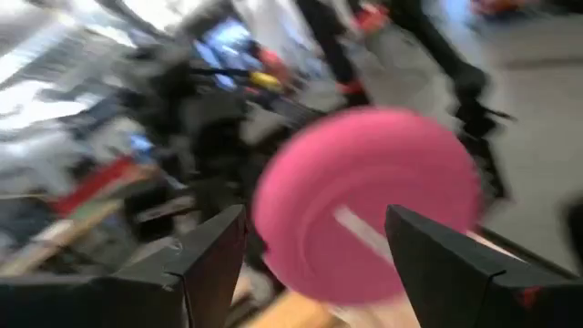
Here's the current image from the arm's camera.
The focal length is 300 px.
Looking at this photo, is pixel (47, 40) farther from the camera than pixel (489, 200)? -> Yes.
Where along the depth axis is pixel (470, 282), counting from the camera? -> About 0.065 metres.
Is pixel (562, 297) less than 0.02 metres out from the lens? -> No.
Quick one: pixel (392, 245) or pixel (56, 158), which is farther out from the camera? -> Pixel (56, 158) is farther.
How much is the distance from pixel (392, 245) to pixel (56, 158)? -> It comes to 5.367 metres.
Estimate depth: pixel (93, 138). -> Pixel (93, 138) sits about 4.303 metres away.
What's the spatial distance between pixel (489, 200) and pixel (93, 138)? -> About 4.985 metres apart.
